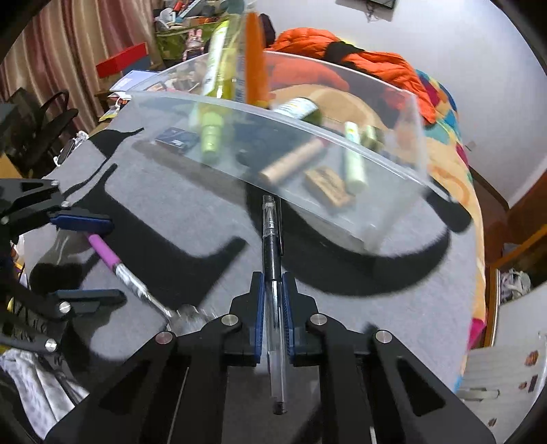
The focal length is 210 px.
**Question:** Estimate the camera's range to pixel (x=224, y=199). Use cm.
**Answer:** That's 16.7 centimeters.

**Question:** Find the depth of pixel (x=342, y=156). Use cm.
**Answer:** About 10.2 centimeters from the camera.

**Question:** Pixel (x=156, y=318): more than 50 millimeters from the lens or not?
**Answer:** yep

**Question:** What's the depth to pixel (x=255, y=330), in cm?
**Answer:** Roughly 7.6 centimeters from the viewpoint.

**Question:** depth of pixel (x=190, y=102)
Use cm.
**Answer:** 12.2 centimeters, roughly.

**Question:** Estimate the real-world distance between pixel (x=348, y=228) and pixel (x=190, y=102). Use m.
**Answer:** Just about 0.148 meters.

